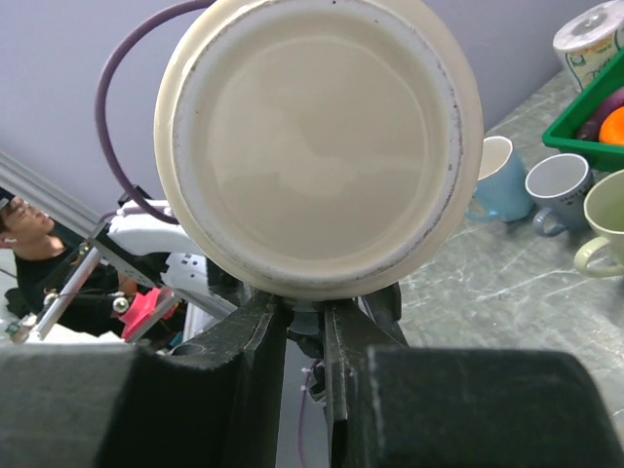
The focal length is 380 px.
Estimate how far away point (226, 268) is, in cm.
10.3
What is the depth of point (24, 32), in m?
0.56
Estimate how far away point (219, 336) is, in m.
0.08
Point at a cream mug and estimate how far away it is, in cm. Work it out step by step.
Position in the image: (603, 205)
Edges: (599, 182), (599, 277)
Apparent span = 277 − 182 = 95 px
Real span ≈ 10.3 cm
Depth = focal length × real span / apparent span = 380 × 10.3 / 95 = 41.2 cm
